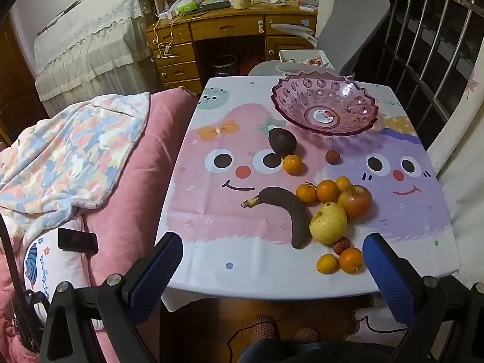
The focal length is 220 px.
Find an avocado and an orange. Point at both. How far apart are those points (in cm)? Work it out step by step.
Avocado: pixel (282, 141), depth ≈ 44.9 cm
Orange: pixel (292, 164), depth ≈ 43.6 cm
Difference across the image ≈ 5.2 cm
Depth difference = 44.9 - 43.6 = 1.3 cm
Straight-line distance = sqrt(difference across the image^2 + depth difference^2) = sqrt(5.2^2 + 1.3^2) = 5.4 cm
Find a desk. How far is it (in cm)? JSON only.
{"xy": [201, 272], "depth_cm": 34.4}
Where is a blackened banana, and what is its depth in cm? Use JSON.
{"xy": [298, 214], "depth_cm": 38.0}
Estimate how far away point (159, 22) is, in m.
1.094
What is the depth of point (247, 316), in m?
0.834
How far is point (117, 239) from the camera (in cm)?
49.8
